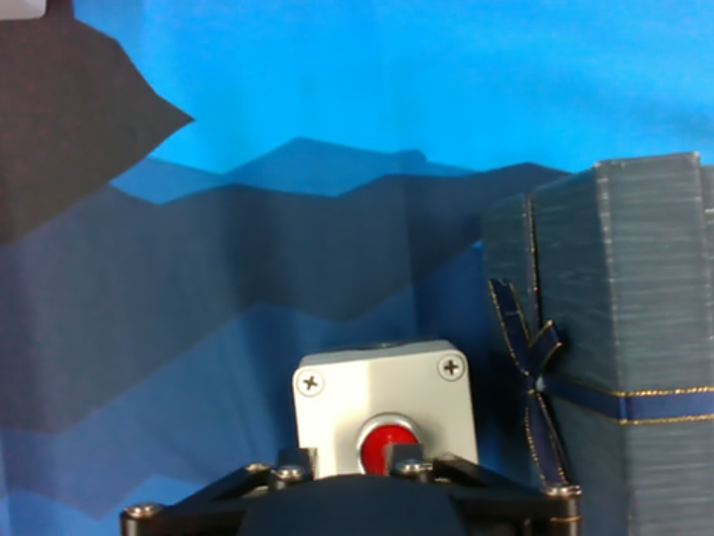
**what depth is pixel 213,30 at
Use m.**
That's 0.367 m.

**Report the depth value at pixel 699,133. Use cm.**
I'd say 36.7 cm.

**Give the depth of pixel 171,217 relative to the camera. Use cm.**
Its depth is about 36.6 cm.

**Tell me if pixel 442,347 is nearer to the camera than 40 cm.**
yes

